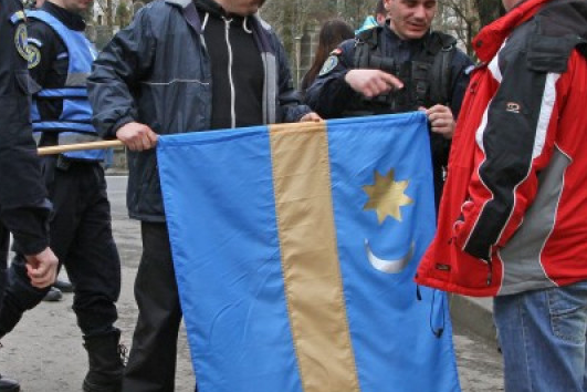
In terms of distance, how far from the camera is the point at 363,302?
4540mm

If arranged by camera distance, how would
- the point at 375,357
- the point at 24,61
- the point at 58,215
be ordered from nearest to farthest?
the point at 24,61
the point at 375,357
the point at 58,215

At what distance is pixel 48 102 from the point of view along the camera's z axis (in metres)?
5.74

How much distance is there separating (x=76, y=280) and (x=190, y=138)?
5.33 ft

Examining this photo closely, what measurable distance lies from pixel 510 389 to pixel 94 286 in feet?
8.49

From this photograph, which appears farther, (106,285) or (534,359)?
(106,285)

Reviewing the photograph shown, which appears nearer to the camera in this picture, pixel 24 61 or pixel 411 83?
pixel 24 61

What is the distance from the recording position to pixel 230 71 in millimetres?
4748

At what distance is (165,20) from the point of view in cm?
470

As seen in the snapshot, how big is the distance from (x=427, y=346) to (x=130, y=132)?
131 cm

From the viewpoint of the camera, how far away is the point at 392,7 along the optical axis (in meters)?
5.04

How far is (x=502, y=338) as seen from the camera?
3704 mm

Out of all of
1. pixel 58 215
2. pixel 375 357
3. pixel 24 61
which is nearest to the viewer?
pixel 24 61

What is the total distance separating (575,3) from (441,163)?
1.40m

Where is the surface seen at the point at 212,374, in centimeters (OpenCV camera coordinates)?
(-28, 62, 438)

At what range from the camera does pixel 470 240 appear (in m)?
3.52

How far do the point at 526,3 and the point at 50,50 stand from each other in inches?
111

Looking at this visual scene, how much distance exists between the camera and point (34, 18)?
19.1 feet

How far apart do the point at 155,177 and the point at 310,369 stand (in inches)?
35.4

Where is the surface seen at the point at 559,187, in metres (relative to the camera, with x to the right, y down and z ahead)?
(0.74, -0.02, 3.57)

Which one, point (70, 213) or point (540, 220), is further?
point (70, 213)

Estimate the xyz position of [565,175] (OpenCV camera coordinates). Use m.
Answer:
(0.75, -0.06, 3.56)

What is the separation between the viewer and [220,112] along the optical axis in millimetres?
4740
